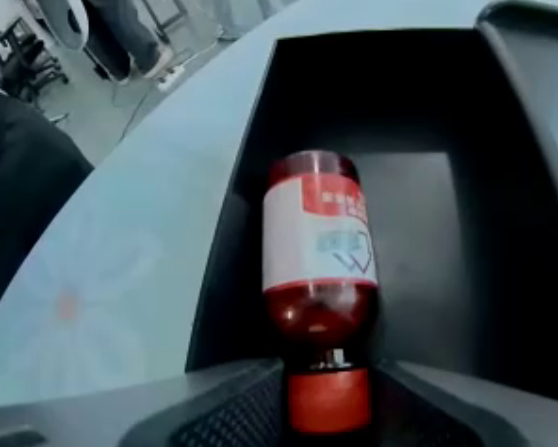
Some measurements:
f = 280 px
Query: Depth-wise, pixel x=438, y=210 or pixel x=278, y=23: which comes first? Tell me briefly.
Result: Pixel x=438, y=210.
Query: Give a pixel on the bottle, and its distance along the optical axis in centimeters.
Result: x=319, y=253, 10.0 cm
